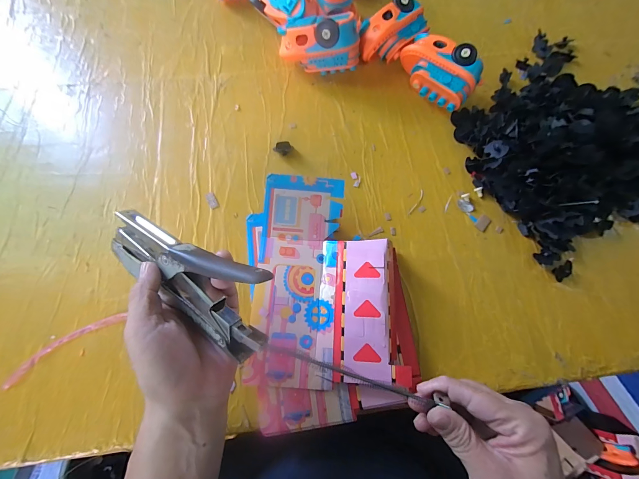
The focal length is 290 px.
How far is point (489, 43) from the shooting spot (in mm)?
583

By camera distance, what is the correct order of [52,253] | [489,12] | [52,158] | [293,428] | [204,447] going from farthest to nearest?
1. [489,12]
2. [52,158]
3. [52,253]
4. [293,428]
5. [204,447]

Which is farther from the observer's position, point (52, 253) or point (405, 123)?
point (405, 123)

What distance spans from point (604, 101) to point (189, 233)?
0.72 m

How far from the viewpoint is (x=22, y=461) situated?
33.0cm

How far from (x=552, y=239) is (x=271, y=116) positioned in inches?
18.99

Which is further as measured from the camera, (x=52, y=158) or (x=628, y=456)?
(x=628, y=456)

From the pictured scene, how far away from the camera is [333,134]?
1.620 ft

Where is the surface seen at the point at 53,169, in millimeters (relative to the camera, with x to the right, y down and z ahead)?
(-405, -106, 445)

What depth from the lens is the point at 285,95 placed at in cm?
51.6

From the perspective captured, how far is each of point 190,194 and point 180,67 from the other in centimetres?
26.1

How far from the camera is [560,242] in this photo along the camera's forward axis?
1.429ft

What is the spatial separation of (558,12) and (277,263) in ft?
2.62

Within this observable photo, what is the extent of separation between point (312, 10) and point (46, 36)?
489 mm

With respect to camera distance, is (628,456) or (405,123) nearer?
(405,123)

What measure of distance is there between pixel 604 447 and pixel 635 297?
781 millimetres

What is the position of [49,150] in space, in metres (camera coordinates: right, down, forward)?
(-0.421, -0.140, 0.456)

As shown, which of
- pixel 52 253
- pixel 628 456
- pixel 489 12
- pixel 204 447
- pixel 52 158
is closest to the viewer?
pixel 204 447

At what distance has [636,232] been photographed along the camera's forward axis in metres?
0.46

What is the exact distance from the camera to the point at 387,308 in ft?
1.17

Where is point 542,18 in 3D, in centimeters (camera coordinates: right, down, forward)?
(46.8, -46.3, 61.3)

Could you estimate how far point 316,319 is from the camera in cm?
36.8

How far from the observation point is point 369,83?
0.54m
